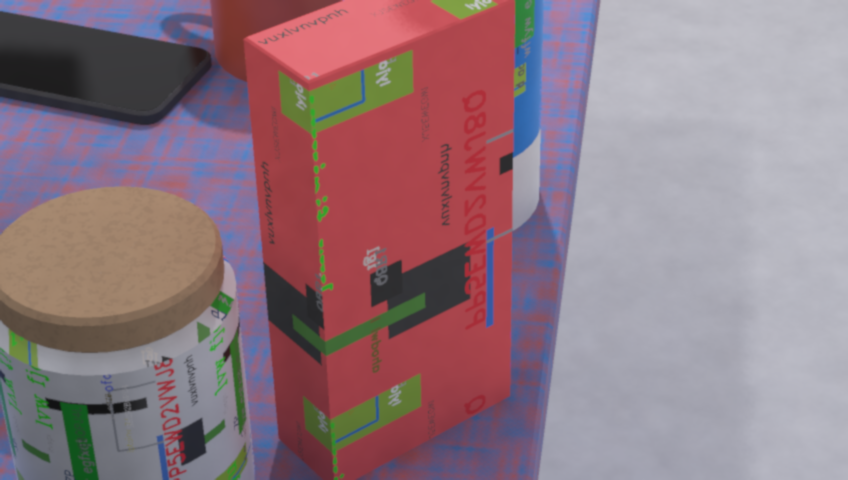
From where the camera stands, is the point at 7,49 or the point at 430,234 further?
the point at 7,49

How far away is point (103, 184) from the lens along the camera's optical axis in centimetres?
85.8

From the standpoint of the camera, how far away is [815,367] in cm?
204.0

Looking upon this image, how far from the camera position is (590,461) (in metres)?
1.920

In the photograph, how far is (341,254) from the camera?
0.625 metres

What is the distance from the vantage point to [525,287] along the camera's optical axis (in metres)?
0.786

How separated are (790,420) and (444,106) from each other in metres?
1.422

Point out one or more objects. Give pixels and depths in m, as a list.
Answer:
- box (384, 221): 0.631 m

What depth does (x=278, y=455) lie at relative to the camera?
701 mm

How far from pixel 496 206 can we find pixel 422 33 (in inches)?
3.53

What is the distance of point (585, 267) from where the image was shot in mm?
2202

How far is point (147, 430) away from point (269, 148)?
0.105 metres

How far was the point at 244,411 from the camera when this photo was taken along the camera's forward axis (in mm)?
653

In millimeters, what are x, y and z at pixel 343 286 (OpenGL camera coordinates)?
(-28, -16, -633)

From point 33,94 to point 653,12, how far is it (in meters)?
1.911

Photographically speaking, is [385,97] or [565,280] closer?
[385,97]

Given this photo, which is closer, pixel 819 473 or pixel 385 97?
pixel 385 97

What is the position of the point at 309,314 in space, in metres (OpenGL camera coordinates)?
(-0.041, -0.027, -0.643)
